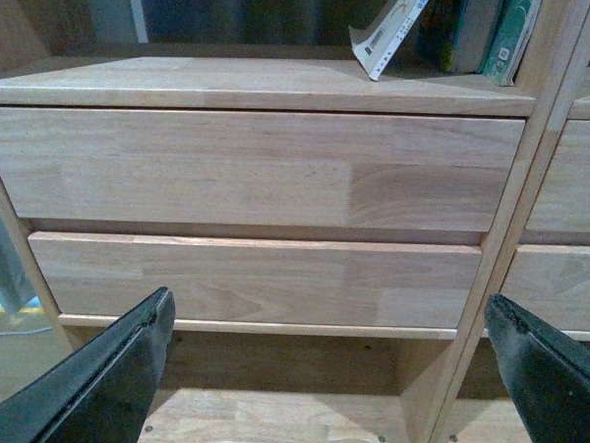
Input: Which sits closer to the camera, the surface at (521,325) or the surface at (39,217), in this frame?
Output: The surface at (521,325)
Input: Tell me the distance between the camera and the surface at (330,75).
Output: 43.9cm
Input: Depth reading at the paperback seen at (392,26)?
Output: 41.4cm
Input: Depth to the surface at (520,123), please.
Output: 37.7cm
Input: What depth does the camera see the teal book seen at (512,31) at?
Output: 39.3cm
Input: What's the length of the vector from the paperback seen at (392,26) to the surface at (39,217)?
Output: 45.5cm
